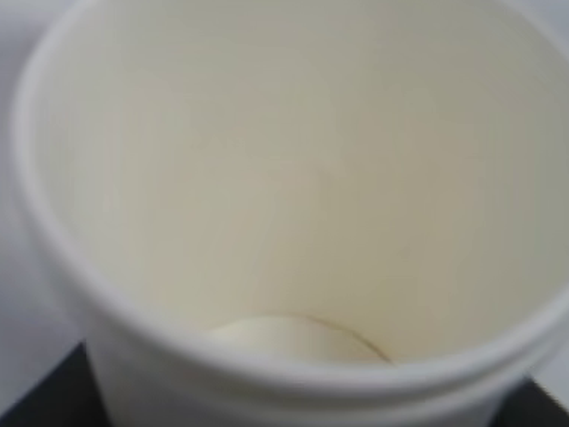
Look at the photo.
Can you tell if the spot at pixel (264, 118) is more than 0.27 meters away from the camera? Nope.
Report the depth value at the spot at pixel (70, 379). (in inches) 3.8 inches.
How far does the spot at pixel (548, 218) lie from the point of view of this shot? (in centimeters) 9.0 centimeters.
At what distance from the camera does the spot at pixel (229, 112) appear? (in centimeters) 11.5 centimeters.
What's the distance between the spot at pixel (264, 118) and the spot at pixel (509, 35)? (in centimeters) 4.1 centimeters.
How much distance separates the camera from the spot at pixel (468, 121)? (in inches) 4.1 inches.
